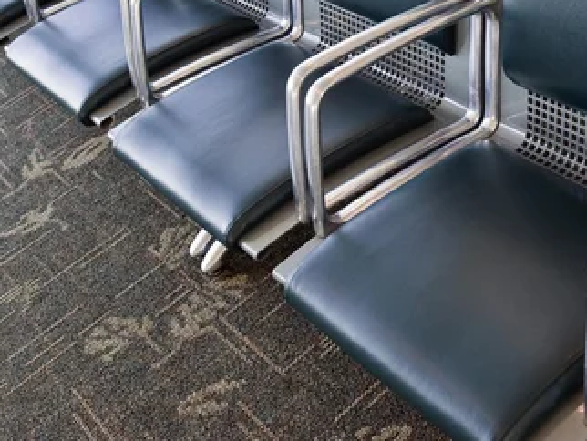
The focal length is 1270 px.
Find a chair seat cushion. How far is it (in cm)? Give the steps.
Location: (250, 137)
Opposite edges: (123, 159), (425, 112)
Apparent size = sqrt((425 - 123)^2 + (159 - 112)^2) = 306 px
Physical size ≈ 52.2 cm
Depth = focal length * physical size / apparent size = 1270 * 52.2 / 306 = 216.6 cm
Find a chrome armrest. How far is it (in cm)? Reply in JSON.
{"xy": [374, 51], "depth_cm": 195.0}
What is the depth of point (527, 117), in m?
2.110
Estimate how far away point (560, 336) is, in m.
1.685
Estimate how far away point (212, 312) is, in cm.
237.7
